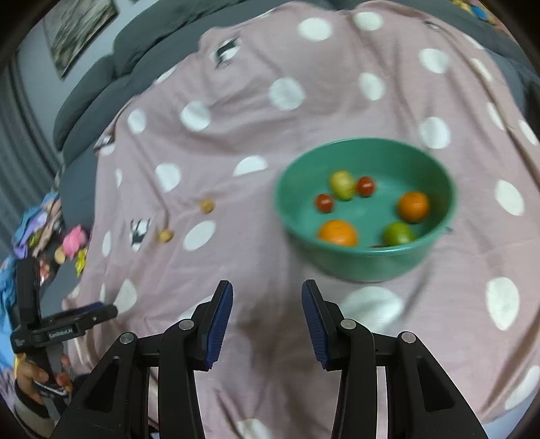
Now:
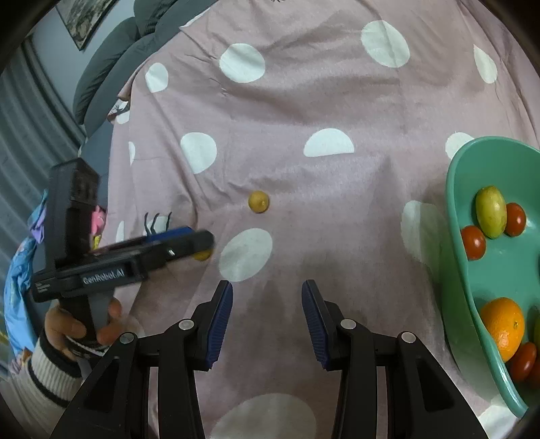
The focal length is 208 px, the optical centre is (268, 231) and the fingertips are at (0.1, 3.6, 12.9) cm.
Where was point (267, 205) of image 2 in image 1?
[212, 208]
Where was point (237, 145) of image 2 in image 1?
[193, 171]
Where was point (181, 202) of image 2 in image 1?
[157, 211]
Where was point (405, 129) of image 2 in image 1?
[301, 149]
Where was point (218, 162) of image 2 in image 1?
[181, 183]
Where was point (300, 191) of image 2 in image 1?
[231, 197]
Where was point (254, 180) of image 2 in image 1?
[204, 193]
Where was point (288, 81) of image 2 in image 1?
[224, 127]
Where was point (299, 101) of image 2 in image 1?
[231, 140]
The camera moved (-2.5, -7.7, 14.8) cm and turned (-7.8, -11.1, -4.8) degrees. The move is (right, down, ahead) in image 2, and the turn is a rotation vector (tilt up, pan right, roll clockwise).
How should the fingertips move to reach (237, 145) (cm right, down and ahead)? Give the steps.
Match in image 1: (193, 171)
Lens distortion: small
With the camera's turn undone = (193, 171) rotated by (7.8, 11.1, 4.8) degrees = (240, 138)
Parallax in y = 138 - 145 = -7 px, too small to triangulate
Depth by eye ≈ 28.6 cm
Right of the camera ≈ -4.6 cm
Down from the camera ≈ -12.7 cm
From the fingertips = (right, down, depth) - fingertips = (-4.6, -12.7, 28.6) - (0.1, 3.6, 12.9) = (-4.7, -16.3, 15.7) cm
Is that point where the fingertips would close? no
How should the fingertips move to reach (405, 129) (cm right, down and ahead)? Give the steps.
Match in image 1: (301, 149)
Lens distortion: too large to triangulate
Depth by eye ≈ 21.2 cm
Right of the camera ≈ 18.5 cm
Down from the camera ≈ -13.8 cm
From the fingertips = (right, down, depth) - fingertips = (18.5, -13.8, 21.2) - (0.1, 3.6, 12.9) = (18.4, -17.4, 8.3) cm
Is that point where the fingertips would close? no
